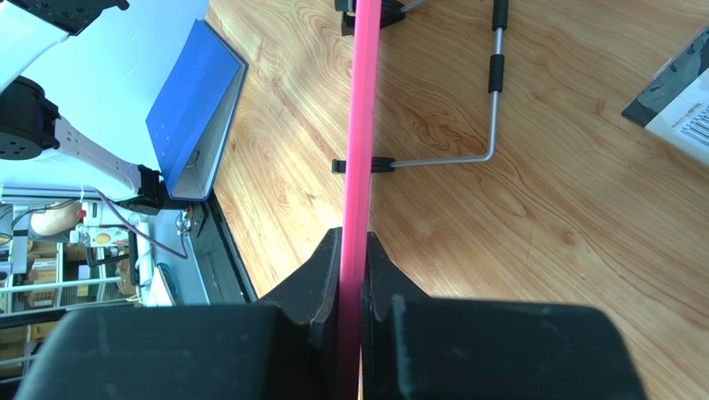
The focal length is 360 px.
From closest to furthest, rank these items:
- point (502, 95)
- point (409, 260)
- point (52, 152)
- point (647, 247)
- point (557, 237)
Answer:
point (647, 247) < point (557, 237) < point (502, 95) < point (409, 260) < point (52, 152)

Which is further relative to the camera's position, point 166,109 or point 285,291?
point 166,109

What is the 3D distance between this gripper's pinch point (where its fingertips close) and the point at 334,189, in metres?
0.27

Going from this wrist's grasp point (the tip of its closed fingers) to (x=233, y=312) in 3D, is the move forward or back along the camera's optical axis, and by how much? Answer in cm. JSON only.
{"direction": "back", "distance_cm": 11.5}

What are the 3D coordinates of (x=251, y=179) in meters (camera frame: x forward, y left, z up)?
(0.582, 0.160, 0.029)

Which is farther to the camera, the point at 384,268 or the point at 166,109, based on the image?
the point at 166,109

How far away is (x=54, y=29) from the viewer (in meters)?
0.34

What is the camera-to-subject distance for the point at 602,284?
216 mm

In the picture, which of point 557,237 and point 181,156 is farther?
point 181,156

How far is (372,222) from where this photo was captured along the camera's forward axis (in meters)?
0.37

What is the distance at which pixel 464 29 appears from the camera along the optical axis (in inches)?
11.56

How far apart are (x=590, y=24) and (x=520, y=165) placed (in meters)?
0.10

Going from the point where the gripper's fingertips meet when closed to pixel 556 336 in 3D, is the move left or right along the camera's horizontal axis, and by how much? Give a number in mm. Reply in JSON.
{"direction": "right", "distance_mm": 19}

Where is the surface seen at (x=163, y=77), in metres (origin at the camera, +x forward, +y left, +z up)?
(0.868, 0.455, 0.294)

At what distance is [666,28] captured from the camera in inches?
7.78

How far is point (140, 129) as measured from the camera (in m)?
0.93

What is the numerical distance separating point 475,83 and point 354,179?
23.2 cm

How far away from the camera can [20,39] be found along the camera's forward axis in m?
0.34

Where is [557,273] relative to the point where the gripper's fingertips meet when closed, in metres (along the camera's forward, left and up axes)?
(0.086, -0.137, -0.033)

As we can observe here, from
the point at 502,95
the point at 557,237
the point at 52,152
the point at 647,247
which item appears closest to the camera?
the point at 647,247

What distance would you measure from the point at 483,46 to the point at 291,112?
28.4 centimetres

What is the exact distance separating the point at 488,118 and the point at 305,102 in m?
0.26

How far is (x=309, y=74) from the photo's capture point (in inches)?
18.30

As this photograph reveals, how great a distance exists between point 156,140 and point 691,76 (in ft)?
2.81

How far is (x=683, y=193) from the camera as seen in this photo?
0.19 m

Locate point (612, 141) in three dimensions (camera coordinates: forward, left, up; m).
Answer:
(0.214, -0.159, 0.034)

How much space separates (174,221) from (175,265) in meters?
0.11
